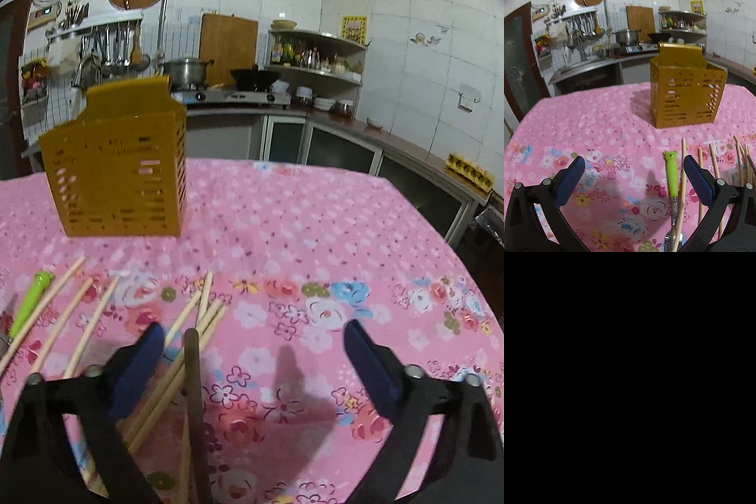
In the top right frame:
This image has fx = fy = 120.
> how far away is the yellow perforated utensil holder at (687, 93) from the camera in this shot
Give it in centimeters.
19.3
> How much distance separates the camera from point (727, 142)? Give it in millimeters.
192
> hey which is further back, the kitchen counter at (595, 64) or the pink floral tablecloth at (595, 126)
kitchen counter
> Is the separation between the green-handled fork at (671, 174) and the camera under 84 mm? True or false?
False.
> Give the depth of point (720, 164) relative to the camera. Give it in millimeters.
163
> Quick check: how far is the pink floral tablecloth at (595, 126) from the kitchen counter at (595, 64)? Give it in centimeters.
78.2
